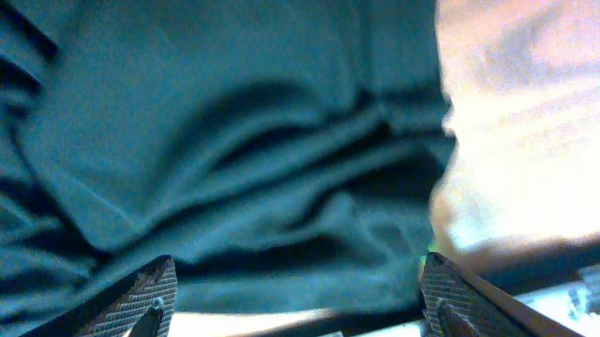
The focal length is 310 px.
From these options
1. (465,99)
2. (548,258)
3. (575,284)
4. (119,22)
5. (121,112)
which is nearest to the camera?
(119,22)

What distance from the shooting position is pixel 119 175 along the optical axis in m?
0.17

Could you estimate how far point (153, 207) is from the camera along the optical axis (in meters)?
0.18

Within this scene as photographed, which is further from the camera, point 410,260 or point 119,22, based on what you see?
point 410,260

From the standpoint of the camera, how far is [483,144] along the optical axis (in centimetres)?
18.6

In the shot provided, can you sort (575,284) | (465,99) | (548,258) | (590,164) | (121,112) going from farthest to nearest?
1. (548,258)
2. (575,284)
3. (590,164)
4. (465,99)
5. (121,112)

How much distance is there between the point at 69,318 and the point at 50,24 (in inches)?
5.22

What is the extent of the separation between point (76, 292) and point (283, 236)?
16.2 cm

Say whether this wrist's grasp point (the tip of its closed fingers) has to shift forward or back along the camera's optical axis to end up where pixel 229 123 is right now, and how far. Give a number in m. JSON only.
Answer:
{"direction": "forward", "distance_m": 0.054}

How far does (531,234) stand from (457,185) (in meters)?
0.09

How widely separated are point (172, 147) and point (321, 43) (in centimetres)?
9.0

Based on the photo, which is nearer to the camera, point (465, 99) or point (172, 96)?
point (172, 96)

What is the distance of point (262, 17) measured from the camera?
0.13 meters

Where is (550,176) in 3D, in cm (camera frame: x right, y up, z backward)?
(17.0, -0.6, -20.2)

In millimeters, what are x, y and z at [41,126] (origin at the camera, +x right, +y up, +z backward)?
(-127, 20, -150)

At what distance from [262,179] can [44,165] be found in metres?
0.12

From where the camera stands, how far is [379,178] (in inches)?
6.67

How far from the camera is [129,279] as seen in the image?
76 millimetres

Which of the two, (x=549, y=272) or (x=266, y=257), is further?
(x=549, y=272)

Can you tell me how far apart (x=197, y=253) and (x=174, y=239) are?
2.2 cm

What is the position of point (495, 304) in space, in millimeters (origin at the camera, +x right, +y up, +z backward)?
(42, -29, -64)

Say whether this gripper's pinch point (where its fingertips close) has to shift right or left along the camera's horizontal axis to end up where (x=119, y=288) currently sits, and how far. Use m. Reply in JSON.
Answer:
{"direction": "left", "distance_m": 0.042}

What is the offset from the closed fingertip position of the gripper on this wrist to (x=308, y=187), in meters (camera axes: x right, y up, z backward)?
(0.007, 0.023, -0.076)

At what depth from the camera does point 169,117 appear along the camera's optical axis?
5.89 inches

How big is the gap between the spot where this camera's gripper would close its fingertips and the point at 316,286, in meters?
0.19

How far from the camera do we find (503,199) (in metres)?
0.21

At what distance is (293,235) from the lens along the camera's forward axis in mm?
198
